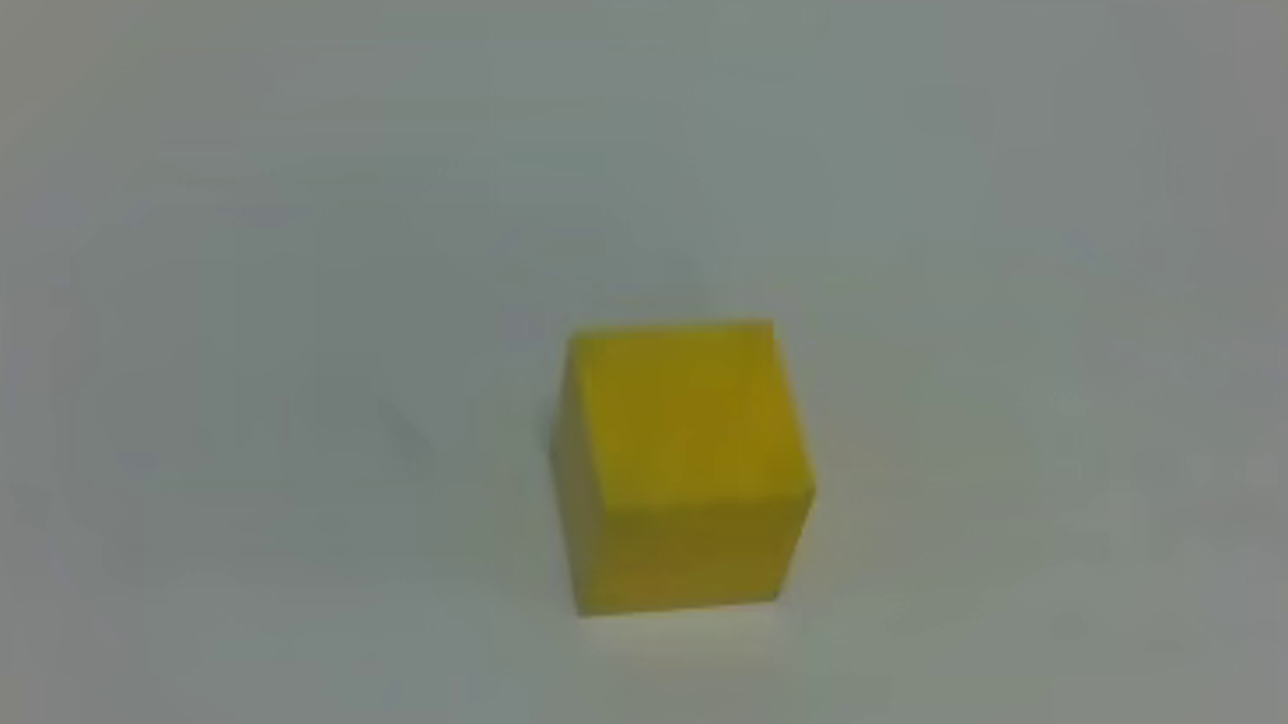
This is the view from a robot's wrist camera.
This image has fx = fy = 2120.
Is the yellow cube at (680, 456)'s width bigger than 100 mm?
nope
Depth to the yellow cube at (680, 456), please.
about 38 cm
